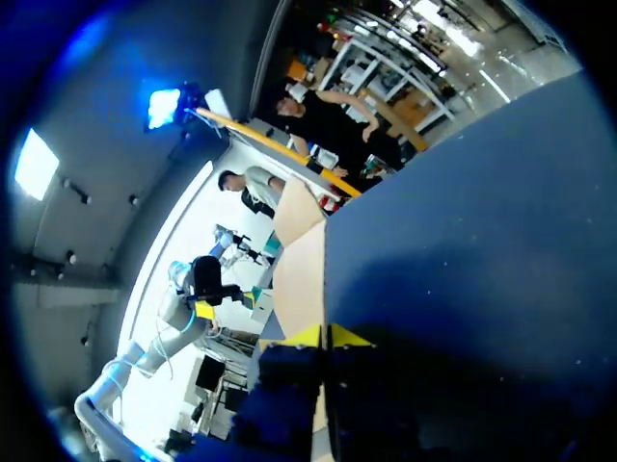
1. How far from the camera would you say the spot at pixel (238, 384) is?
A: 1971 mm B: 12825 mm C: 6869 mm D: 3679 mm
A
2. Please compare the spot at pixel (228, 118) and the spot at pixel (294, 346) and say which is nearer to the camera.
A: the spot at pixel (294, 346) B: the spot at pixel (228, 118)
A
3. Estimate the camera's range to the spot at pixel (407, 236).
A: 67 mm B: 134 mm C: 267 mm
C
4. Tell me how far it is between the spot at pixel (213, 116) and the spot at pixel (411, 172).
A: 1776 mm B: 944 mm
B
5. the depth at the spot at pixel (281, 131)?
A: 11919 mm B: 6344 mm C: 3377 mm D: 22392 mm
C
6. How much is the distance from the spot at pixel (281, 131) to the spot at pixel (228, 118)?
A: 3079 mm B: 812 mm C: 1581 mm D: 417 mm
A
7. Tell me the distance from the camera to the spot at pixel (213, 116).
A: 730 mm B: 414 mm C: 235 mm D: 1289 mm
A
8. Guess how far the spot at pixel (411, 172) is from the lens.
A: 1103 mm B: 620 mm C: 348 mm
C
